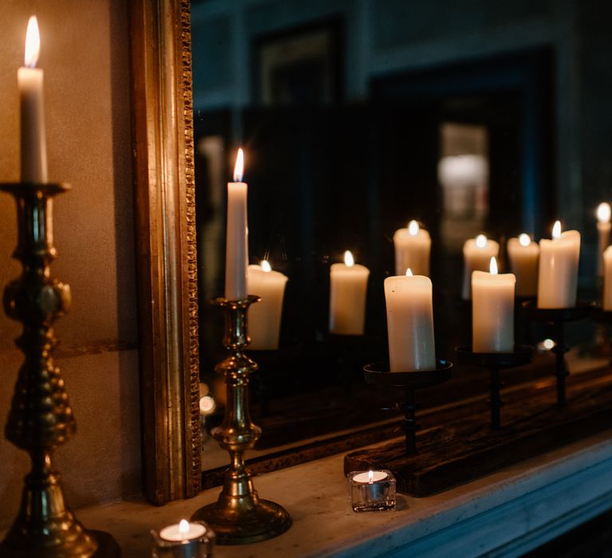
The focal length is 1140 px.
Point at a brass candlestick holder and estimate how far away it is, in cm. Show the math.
Position in the image: (239, 438)
Edges: (234, 302), (244, 544)
Span in the image = √((244 - 234)² + (544 - 302)²) = 242 px
Physical span ≈ 23.0 cm
Distance from the camera = focal length × physical span / span in the image = 1140 × 23.0 / 242 = 108.3 cm
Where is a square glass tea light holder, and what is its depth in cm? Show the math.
Position in the image: (371, 490)
Edges: (348, 487), (394, 493)
Span in the image = √((394 - 348)² + (493 - 487)²) = 46 px
Physical span ≈ 4.7 cm
Distance from the camera = focal length × physical span / span in the image = 1140 × 4.7 / 46 = 116.5 cm
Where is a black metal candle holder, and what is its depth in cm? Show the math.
Position in the image: (559, 335)
Edges: (559, 308), (562, 406)
Span in the image = √((562 - 559)² + (406 - 308)²) = 98 px
Physical span ≈ 12.4 cm
Distance from the camera = focal length × physical span / span in the image = 1140 × 12.4 / 98 = 144.2 cm
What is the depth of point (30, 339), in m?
0.977
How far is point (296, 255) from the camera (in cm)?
133.6
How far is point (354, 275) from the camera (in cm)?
139.5
